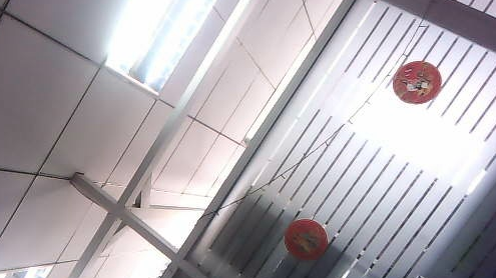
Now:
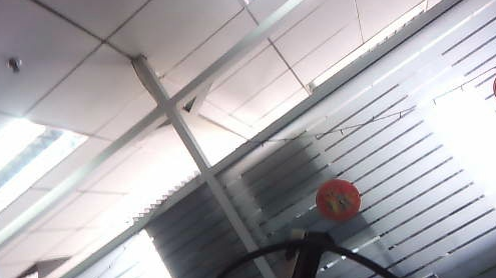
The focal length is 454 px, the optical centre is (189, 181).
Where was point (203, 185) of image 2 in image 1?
[178, 271]
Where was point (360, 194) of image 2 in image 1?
[323, 226]
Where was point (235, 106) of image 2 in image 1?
[184, 184]
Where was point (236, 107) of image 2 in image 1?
[186, 184]
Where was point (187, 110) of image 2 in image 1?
[138, 206]
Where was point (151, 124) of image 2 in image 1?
[108, 232]
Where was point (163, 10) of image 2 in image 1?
[83, 126]
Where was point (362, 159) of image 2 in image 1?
[312, 191]
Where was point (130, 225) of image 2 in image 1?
out of view
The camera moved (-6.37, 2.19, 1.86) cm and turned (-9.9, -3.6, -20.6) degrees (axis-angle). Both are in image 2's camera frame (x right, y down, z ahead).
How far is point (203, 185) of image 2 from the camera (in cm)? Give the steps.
Match in image 1: (178, 271)
Lens distortion: small
With the camera's turn undone = (178, 271) rotated by (9.9, 3.6, 20.6) degrees = (189, 189)
Disparity in x = 189 - 203 = -14 px
Pixels from centre = 189 - 189 = 0 px
Depth = (focal length * move right - pixels from centre * move ahead) / disparity = (454 * (-6.37) - 0 * 1.86) / (-14) = (-2891.98 - 0) / (-14) = -2891.98 / (-14) = 206.6 cm
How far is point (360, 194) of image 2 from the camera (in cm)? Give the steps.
Match in image 1: (323, 226)
Lens distortion: small
With the camera's turn undone = (323, 226) rotated by (9.9, 3.6, 20.6) degrees = (342, 199)
Disparity in x = 342 - 360 = -18 px
Pixels from centre = 342 - 189 = 153 px
Depth = (focal length * move right - pixels from centre * move ahead) / disparity = (454 * (-6.37) - 153 * 1.86) / (-18) = (-2891.98 - 284.58) / (-18) = -3176.56 / (-18) = 176.5 cm
